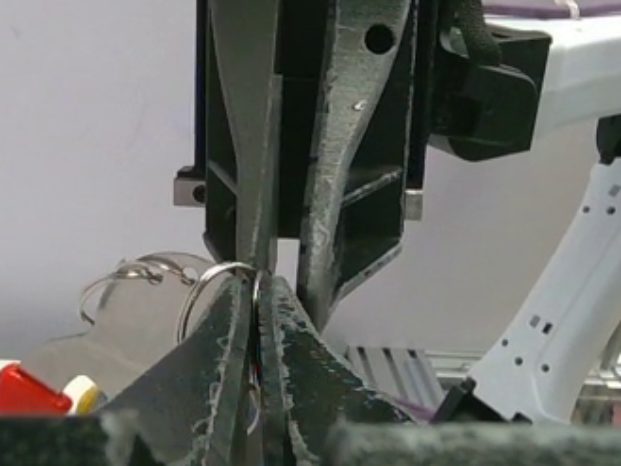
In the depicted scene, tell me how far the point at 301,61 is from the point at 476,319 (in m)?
0.717

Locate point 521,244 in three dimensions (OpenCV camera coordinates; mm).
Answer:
(232, 12, 836)

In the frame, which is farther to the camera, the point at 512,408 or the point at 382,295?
the point at 382,295

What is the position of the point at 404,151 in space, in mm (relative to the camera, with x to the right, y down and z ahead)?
(27, -23, 215)

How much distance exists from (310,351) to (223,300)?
2.8cm

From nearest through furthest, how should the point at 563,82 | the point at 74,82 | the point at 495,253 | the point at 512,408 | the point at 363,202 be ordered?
the point at 363,202 < the point at 563,82 < the point at 512,408 < the point at 74,82 < the point at 495,253

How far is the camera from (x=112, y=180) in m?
0.731

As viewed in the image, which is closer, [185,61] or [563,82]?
[563,82]

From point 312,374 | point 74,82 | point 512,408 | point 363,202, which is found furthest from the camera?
point 74,82

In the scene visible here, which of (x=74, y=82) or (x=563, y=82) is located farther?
(x=74, y=82)

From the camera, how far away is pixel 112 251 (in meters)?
0.764

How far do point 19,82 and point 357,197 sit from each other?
1.859 feet

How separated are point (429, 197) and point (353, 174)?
59.9 centimetres

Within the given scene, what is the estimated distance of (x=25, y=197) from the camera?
0.728 meters

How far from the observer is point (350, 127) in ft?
0.587

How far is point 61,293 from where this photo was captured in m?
0.777

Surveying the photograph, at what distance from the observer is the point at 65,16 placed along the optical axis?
65.7 cm

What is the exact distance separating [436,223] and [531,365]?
1.011 feet

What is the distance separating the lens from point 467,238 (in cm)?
82.3

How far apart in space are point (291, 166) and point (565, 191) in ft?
2.251

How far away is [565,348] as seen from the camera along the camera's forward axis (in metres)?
0.517

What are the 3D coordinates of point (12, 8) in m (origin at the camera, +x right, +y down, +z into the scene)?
(-0.273, -0.205, 0.650)

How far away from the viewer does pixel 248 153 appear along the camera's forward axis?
17.6cm
